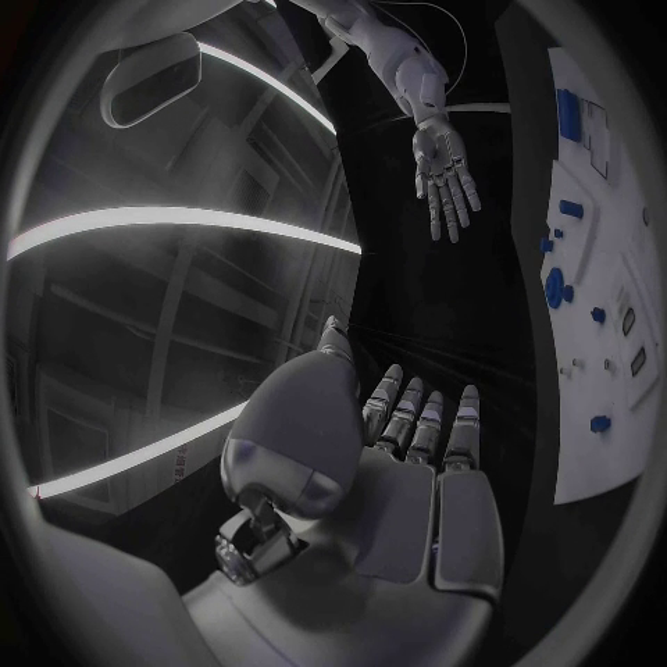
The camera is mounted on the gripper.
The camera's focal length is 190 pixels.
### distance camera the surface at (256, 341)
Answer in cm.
230.9 cm

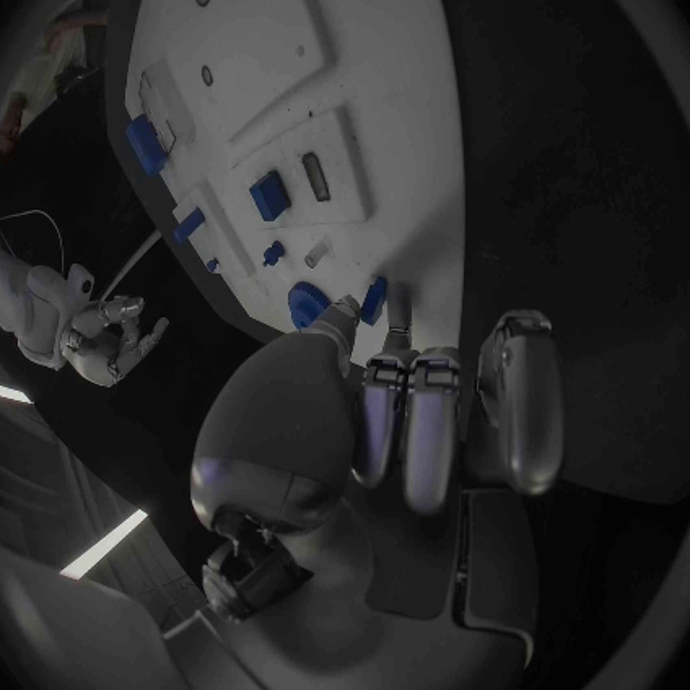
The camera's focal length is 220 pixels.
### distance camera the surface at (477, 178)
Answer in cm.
7.7 cm

